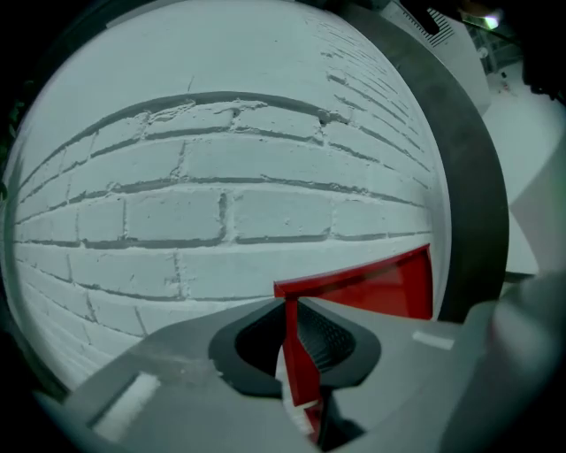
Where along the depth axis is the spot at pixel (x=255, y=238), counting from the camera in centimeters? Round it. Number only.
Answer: 14
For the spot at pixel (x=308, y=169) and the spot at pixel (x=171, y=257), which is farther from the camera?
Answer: spot at pixel (x=308, y=169)
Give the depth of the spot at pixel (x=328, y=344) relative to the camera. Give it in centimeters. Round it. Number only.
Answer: 6
